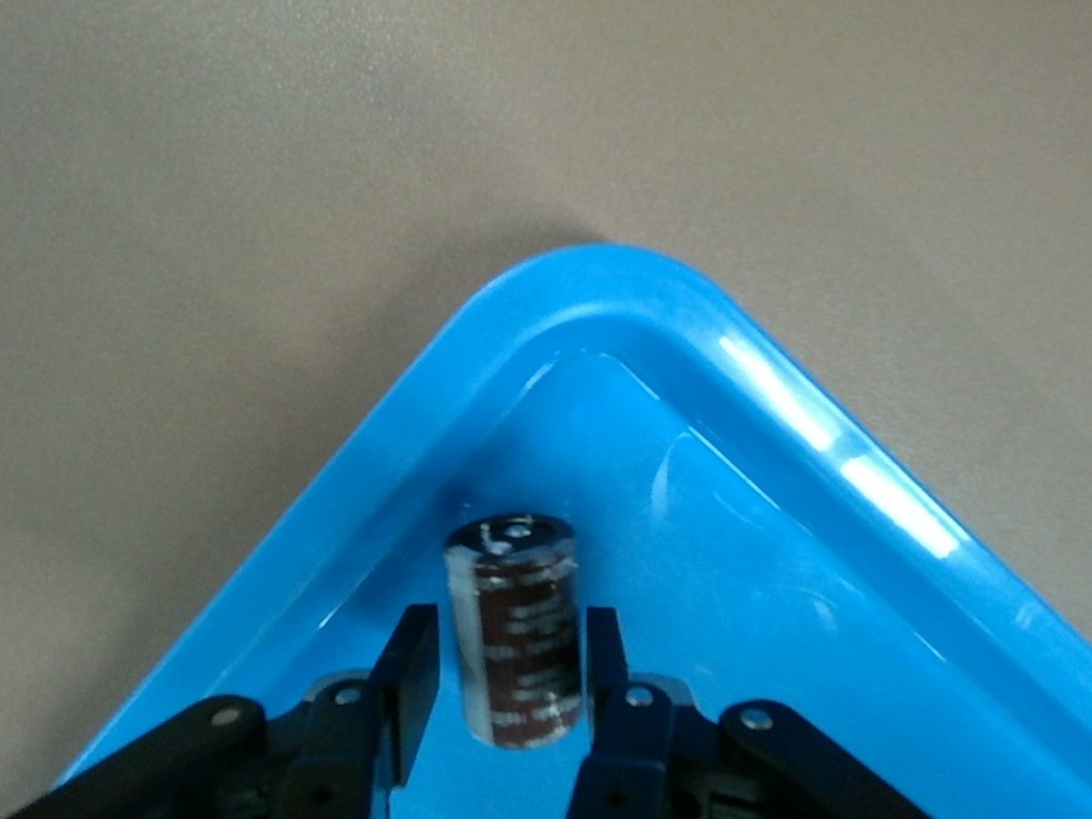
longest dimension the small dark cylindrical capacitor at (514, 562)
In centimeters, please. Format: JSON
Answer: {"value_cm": 5.2}
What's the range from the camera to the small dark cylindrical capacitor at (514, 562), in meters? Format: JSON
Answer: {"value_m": 0.139}
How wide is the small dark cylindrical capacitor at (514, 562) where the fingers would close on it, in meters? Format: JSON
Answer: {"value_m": 0.027}
